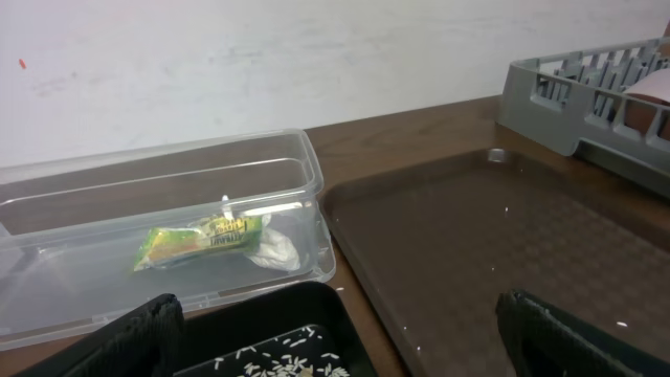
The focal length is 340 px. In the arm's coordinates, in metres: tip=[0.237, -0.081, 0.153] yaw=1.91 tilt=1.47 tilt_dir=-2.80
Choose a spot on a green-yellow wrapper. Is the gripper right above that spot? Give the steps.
Green-yellow wrapper: at (173, 245)
Where the gripper would land: below the image
Error right in the image: about -0.164 m
Error up in the image: about 0.189 m
Image right, in the arm's axes = (cos(yaw), sin(yaw)) = (cos(1.91), sin(1.91)) = (-0.333, 0.943)
Image up, in the arm's axes = (-sin(yaw), cos(yaw)) = (-0.943, -0.333)
Move = error right * image right + error up * image up = -0.164 * (-0.333, 0.943) + 0.189 * (-0.943, -0.333) = (-0.124, -0.218) m
Goal = tip + move = (0.237, -0.081) + (-0.124, -0.218) = (0.113, -0.299) m
Length of the move = sqrt((-0.124)^2 + (-0.218)^2) = 0.251 m
Lined up (within 0.02 m)? 0.251 >= 0.02, so no
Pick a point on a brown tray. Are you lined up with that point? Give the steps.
Brown tray: at (459, 228)
Where the gripper would land: below the image
Error right in the image: about 0.126 m
Error up in the image: about 0.223 m
Image right, in the arm's axes = (cos(yaw), sin(yaw)) = (cos(1.91), sin(1.91)) = (-0.333, 0.943)
Image up, in the arm's axes = (-sin(yaw), cos(yaw)) = (-0.943, -0.333)
Move = error right * image right + error up * image up = 0.126 * (-0.333, 0.943) + 0.223 * (-0.943, -0.333) = (-0.252, 0.045) m
Goal = tip + move = (0.237, -0.081) + (-0.252, 0.045) = (-0.015, -0.036) m
Length of the move = sqrt((-0.252)^2 + 0.045^2) = 0.256 m
Lined up (within 0.02 m)? 0.256 >= 0.02, so no
